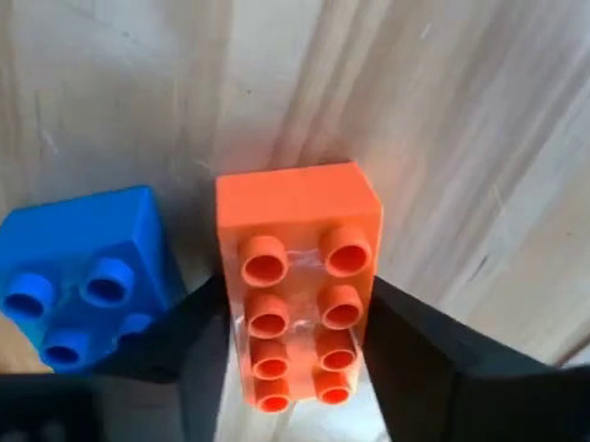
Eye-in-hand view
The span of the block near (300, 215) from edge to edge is 3 cm.
